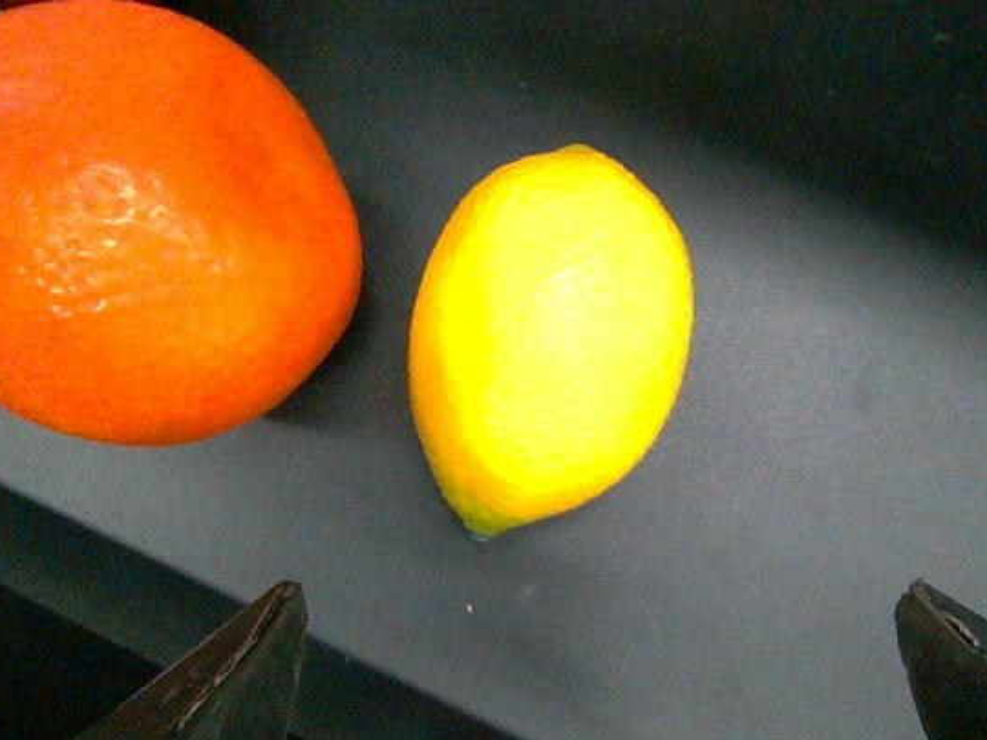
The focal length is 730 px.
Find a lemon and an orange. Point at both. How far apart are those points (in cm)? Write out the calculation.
Lemon: at (549, 329), depth ≈ 14.0 cm
Orange: at (156, 245), depth ≈ 12.2 cm
Offset across the image ≈ 6.7 cm
Depth offset = 14.0 − 12.2 = 1.8 cm
Total distance = √(offset across the image² + depth offset²) = √(6.7² + 1.8²) = 6.9 cm
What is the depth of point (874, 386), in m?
0.20
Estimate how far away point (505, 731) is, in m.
0.21
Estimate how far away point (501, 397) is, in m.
0.14
